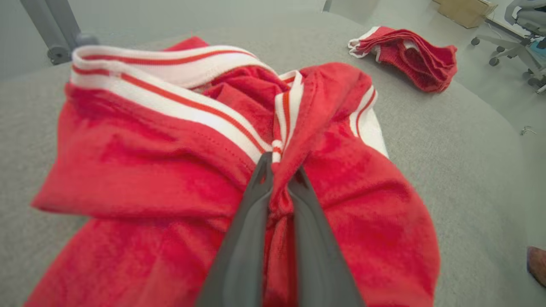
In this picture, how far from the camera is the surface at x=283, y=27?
35.1 cm.
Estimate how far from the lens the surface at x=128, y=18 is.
47.3 cm.
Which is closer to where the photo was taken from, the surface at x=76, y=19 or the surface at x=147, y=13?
The surface at x=76, y=19.
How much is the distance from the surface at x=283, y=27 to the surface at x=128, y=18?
39.0 cm.
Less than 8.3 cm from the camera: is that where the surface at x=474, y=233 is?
No.
